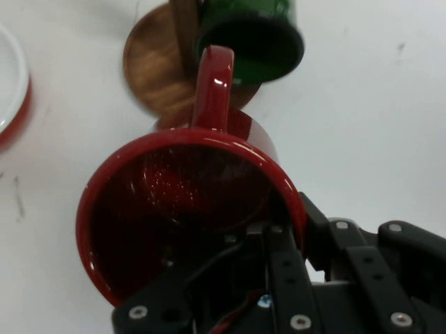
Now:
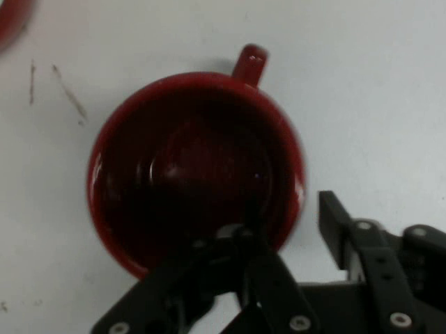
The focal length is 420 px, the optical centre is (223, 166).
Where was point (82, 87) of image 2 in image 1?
[36, 191]
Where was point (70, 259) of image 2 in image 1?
out of view
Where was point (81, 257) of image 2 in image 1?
out of view
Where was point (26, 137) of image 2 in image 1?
out of view
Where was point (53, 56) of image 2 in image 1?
[25, 165]
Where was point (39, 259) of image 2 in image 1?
out of view
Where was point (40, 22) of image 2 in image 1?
[27, 141]
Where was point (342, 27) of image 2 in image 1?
hidden
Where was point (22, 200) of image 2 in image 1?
out of view
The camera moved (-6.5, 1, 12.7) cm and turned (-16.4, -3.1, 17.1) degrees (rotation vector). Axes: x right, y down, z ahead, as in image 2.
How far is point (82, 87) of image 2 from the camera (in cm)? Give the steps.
Same point in image 1: (36, 191)
Lens distortion: small
With the camera's turn undone = (36, 191) rotated by (16.4, 3.1, -17.1) degrees = (59, 122)
Disparity in y = 122 - 87 = 35 px
Pixels from centre = 122 - 166 = -44 px
Depth = (focal length × move down - pixels from centre × move ahead) / disparity = (420 × 1 - (-44) × 12.7) / 35 = (420 - (-558.8)) / 35 = 978.8 / 35 = 28.0 cm
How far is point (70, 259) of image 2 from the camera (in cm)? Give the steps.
Same point in image 1: out of view, so can't triangulate
Depth by eye ≈ 30.2 cm
